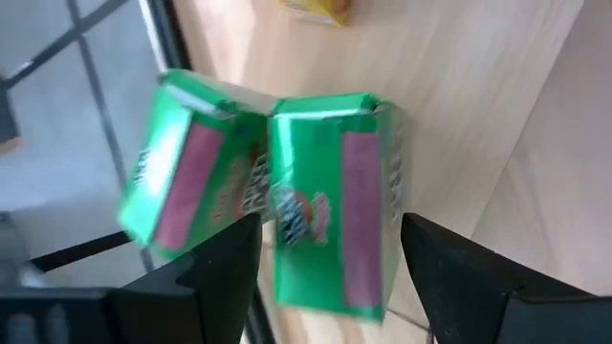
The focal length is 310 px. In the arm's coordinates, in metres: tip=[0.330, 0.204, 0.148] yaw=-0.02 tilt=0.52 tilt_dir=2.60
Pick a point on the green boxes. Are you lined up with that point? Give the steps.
Green boxes: at (330, 205)
Going straight down, the gripper lands at: (336, 228)
Offset right in the image ≈ 0.001 m
Offset up in the image ≈ 0.009 m
Image right, in the arm's axes = (cos(yaw), sin(yaw)) = (cos(-0.02), sin(-0.02)) = (1.000, -0.020)
Image up, in the arm's axes = (-sin(yaw), cos(yaw)) = (0.020, 1.000)
Move = offset right × image right + offset up × image up = 0.001 × (1.000, -0.020) + 0.009 × (0.020, 1.000) = (0.001, 0.009) m
Target = tip + move = (0.330, 0.204) + (0.001, 0.009) = (0.331, 0.213) m
Distance to move = √(0.001² + 0.009²) = 0.009 m
Lined up (within 0.02 m)? 0.009 < 0.02, so yes
